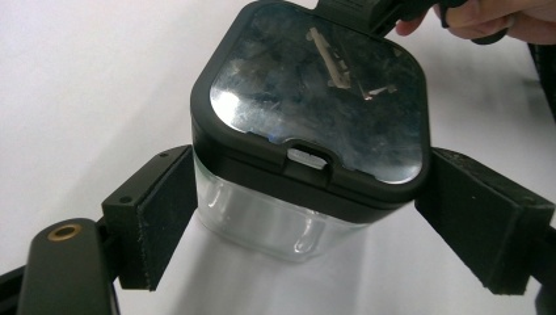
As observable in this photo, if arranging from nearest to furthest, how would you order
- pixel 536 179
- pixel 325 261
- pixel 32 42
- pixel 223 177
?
pixel 223 177 → pixel 325 261 → pixel 32 42 → pixel 536 179

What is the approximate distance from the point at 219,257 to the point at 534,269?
11.7 cm

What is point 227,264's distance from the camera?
5.43 inches

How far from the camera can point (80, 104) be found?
166 mm

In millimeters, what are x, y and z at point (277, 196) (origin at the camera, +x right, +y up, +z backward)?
(0, -12, -87)

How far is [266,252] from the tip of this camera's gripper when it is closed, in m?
0.056

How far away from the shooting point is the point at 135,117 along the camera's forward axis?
0.557ft

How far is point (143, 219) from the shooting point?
0.064m

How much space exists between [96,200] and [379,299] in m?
0.151

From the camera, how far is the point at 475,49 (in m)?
0.307

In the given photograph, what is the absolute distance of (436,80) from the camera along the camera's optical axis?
25.9 centimetres

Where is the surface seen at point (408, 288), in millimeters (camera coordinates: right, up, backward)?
(70, -70, -151)

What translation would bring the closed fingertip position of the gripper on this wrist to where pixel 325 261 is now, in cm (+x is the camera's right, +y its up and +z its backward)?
(1.5, -5.3, -3.8)

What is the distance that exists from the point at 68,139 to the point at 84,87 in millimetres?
39

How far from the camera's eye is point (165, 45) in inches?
8.14

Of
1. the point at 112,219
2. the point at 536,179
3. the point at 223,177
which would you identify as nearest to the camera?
the point at 112,219

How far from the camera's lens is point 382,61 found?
4.40 inches

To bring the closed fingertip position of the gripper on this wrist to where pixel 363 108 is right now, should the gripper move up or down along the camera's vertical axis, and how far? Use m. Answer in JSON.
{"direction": "up", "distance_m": 0.018}

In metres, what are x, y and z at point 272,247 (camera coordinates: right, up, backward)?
(-0.003, -0.042, -0.133)

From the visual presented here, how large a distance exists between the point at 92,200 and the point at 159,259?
0.092 metres

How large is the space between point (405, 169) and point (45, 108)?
0.189 m

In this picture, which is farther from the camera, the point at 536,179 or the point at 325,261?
the point at 536,179

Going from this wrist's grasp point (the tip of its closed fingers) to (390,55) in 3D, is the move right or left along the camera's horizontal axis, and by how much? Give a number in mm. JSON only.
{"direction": "right", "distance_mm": 36}

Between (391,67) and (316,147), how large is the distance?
0.180ft

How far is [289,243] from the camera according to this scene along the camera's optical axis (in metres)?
0.126

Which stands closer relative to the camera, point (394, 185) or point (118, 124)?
point (394, 185)
